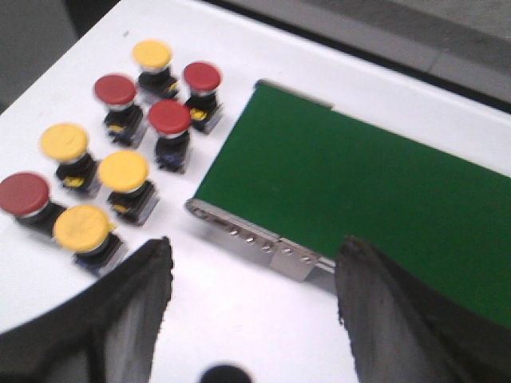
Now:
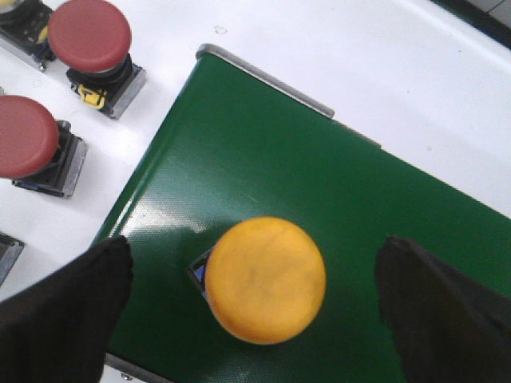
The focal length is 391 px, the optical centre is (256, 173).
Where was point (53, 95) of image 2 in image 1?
hidden
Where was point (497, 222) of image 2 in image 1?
[442, 156]
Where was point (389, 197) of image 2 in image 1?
[371, 144]
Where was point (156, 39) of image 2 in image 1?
[226, 95]
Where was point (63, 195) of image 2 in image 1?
[181, 169]
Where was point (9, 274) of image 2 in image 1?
[149, 217]
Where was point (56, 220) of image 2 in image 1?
[175, 188]
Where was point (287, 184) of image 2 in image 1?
[310, 139]
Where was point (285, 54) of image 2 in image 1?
hidden
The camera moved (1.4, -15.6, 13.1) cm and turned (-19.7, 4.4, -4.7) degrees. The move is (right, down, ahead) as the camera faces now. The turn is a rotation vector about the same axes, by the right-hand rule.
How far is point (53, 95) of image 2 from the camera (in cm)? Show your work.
Match in image 1: hidden, so can't triangulate
Depth by eye ≈ 25.4 cm
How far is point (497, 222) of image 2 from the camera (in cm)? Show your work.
Match in image 1: (442, 156)
Lens distortion: small
Without the rotation = (442, 156) rotated by (19.7, -4.4, 4.7) degrees = (424, 32)
Disparity in y = 32 − 222 = -190 px
Pixels from centre = 32 − 173 = -141 px
Depth = (focal length × move down − pixels from centre × move ahead) ÷ disparity = (391 × (-15.6) − (-141) × 13.1) ÷ (-190) = (-6099.6 − (-1847.1)) ÷ (-190) = -4252.5 ÷ (-190) = 22.4 cm
